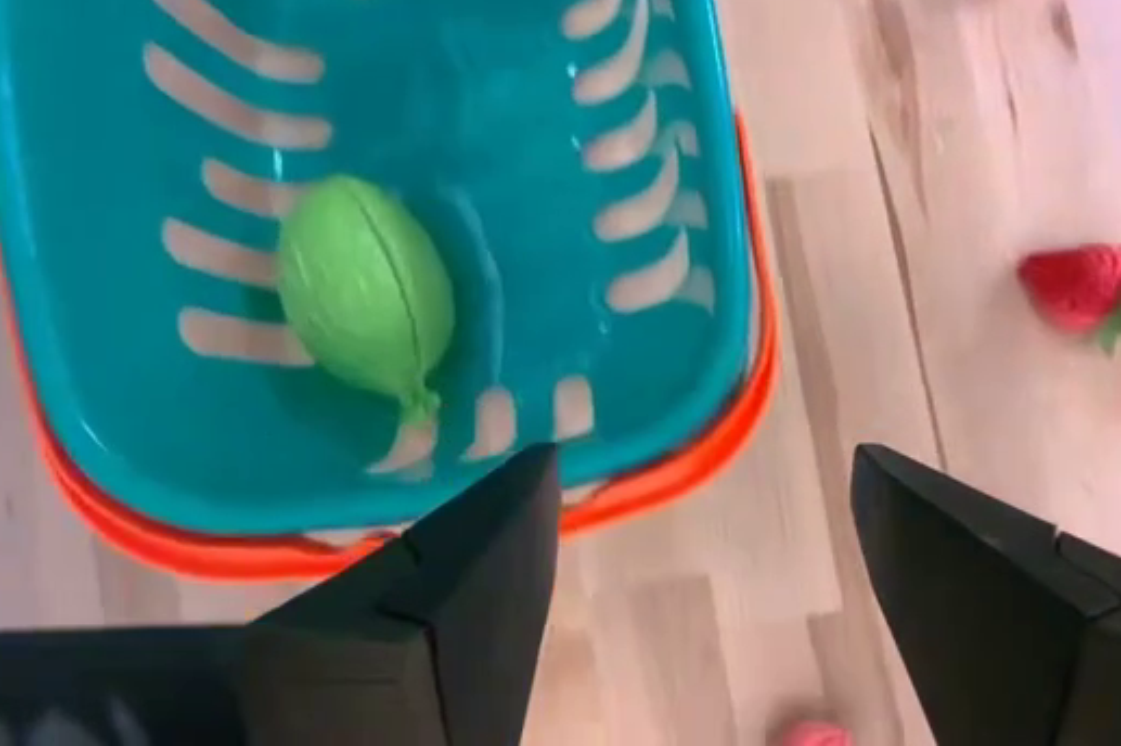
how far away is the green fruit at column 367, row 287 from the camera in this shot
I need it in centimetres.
about 20.4 centimetres
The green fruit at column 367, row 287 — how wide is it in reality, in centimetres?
about 5.7 centimetres
